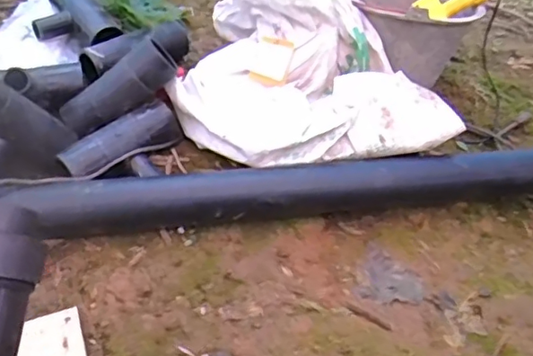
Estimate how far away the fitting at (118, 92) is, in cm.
108.4
